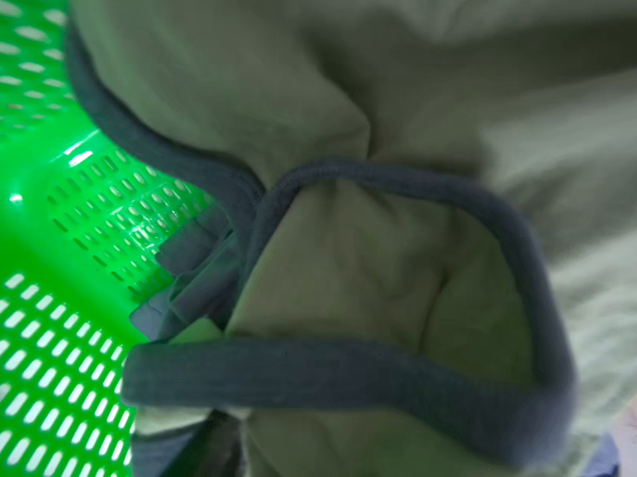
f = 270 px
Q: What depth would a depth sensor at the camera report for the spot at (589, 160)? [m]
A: approx. 0.055 meters
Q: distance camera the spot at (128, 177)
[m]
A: approx. 0.130 meters
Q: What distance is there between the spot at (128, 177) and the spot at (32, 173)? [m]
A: approx. 0.037 meters
